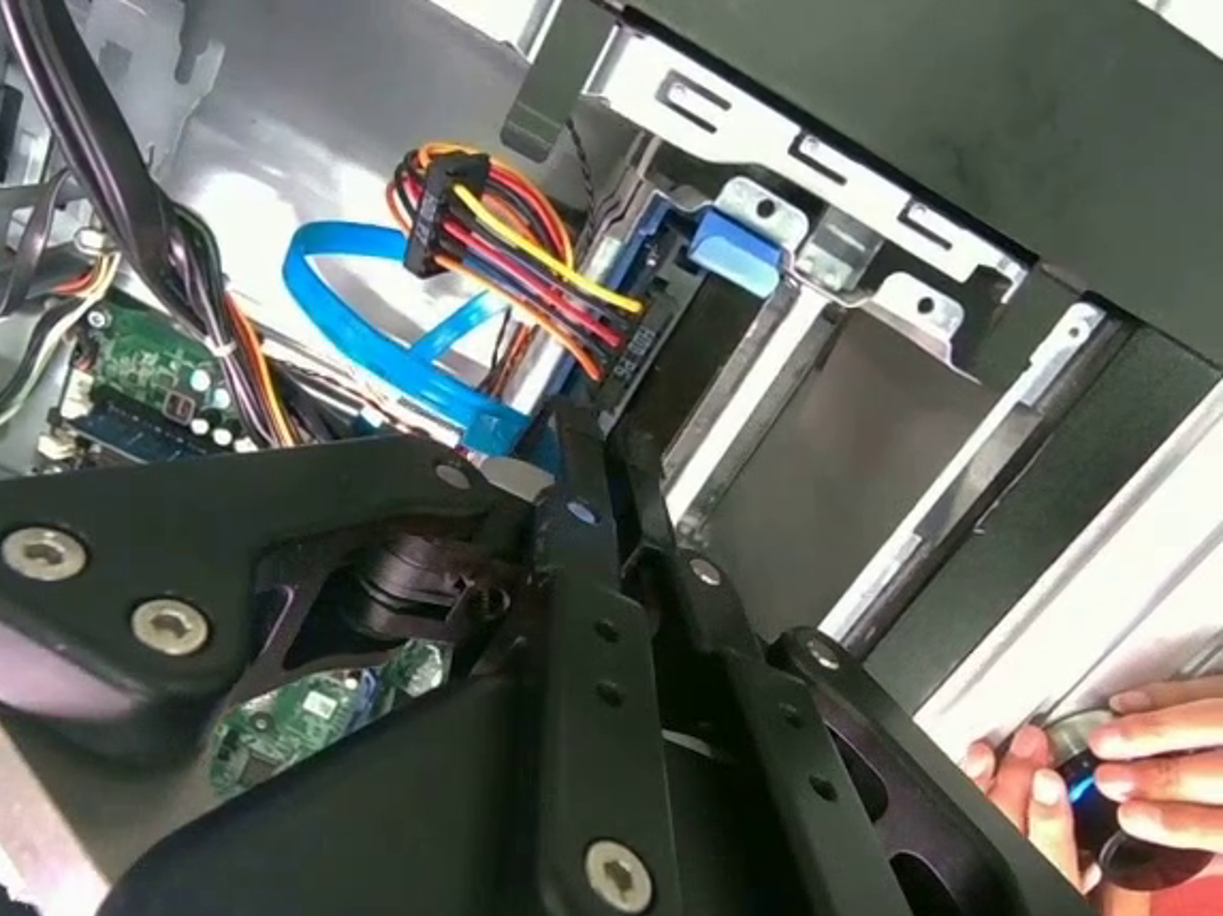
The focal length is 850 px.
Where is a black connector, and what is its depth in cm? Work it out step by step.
Position in the image: (457, 169)
Edges: (430, 277), (462, 155)
Size in pixels = √((462 − 430)² + (277 − 155)²) = 126 px
Real size ≈ 2.4 cm
Depth = focal length × real size ÷ size in pixels = 850 × 2.4 ÷ 126 = 16.2 cm
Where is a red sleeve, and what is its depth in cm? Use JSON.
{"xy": [1187, 912], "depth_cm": 50.0}
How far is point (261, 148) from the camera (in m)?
0.301
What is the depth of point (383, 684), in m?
0.360
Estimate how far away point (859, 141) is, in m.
0.134
